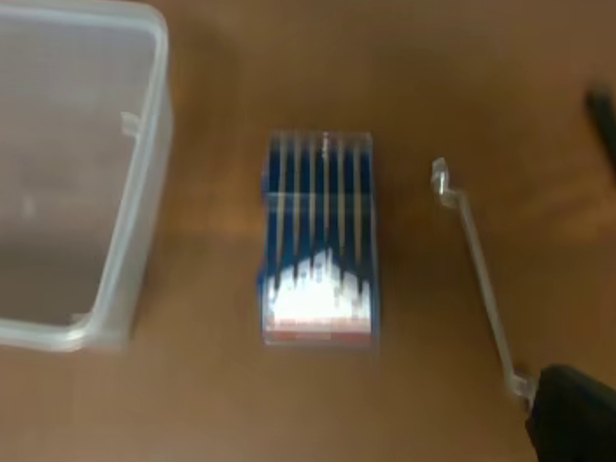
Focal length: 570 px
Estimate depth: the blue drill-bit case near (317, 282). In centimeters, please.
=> 35.6 centimeters
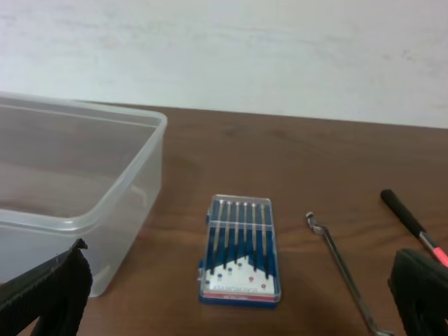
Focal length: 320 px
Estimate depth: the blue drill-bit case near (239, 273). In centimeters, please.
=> 30.0 centimeters
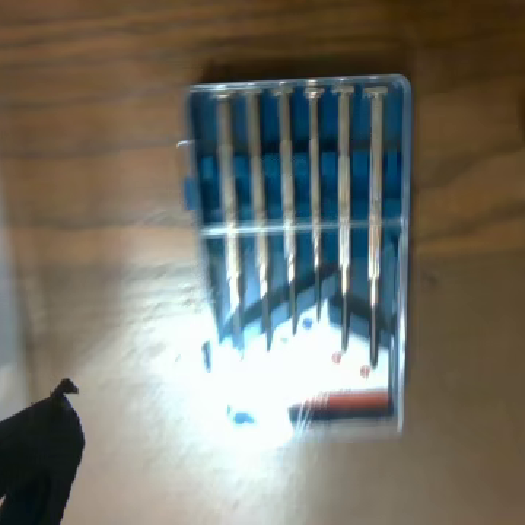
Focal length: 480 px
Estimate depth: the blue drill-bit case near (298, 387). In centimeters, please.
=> 19.4 centimeters
